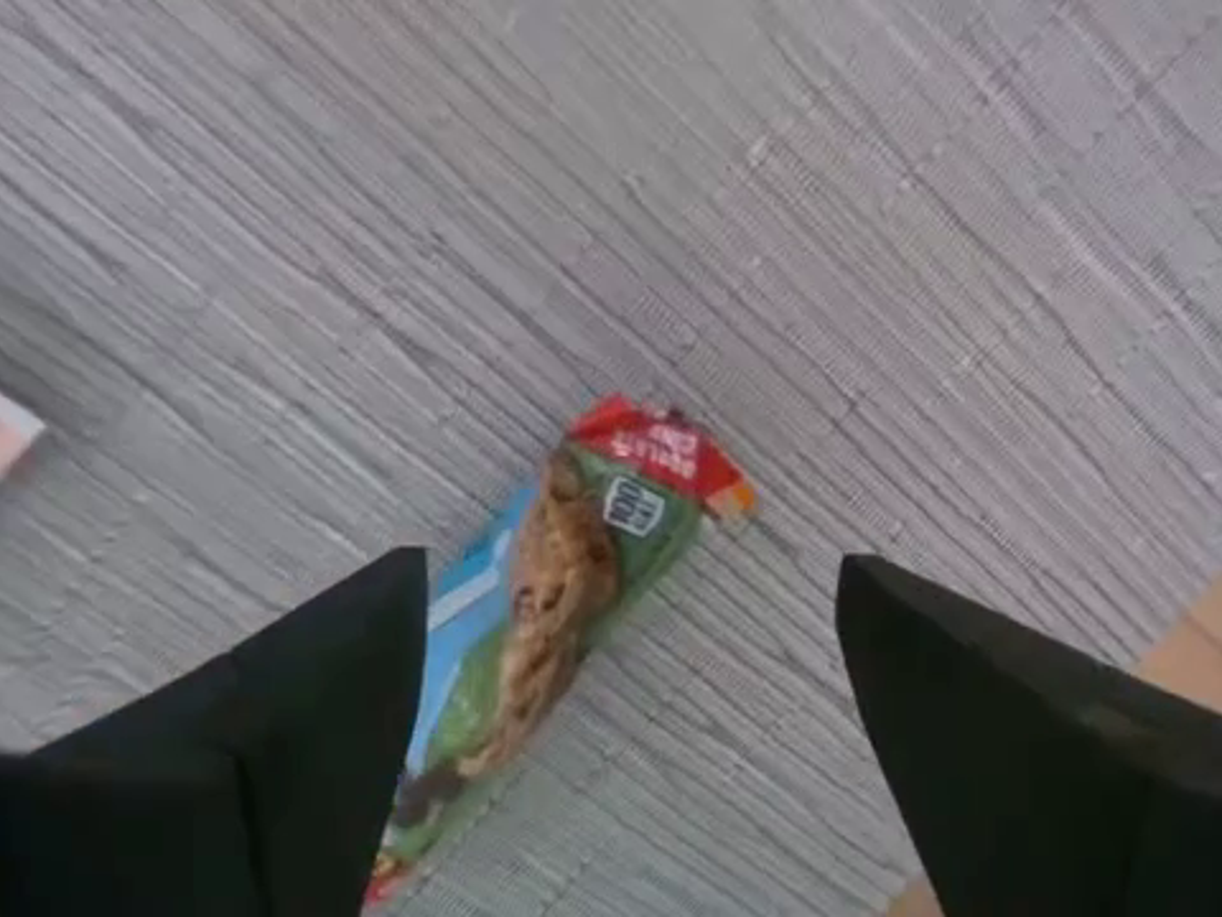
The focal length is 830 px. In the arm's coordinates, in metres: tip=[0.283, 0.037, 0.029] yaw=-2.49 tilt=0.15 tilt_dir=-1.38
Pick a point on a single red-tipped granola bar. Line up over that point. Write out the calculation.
Single red-tipped granola bar: pixel (558, 620)
Going straight down, the gripper lands at: (631, 580)
Error right in the picture ~ -0.011 m
Error up in the picture ~ -0.004 m
Picture right, in the arm's axes = (cos(yaw), sin(yaw)) = (cos(-2.49), sin(-2.49)) = (-0.795, -0.606)
Picture up, in the arm's axes = (-sin(yaw), cos(yaw)) = (0.606, -0.795)
Move = error right * picture right + error up * picture up = -0.011 * (-0.795, -0.606) + (-0.004) * (0.606, -0.795) = (0.006, 0.010) m
New position = tip + move = (0.283, 0.037) + (0.006, 0.010) = (0.289, 0.047) m
Distance to move = sqrt(0.006**2 + 0.010**2) = 0.012 m
Lined up already (within 0.02 m)? 0.012 < 0.02, so yes
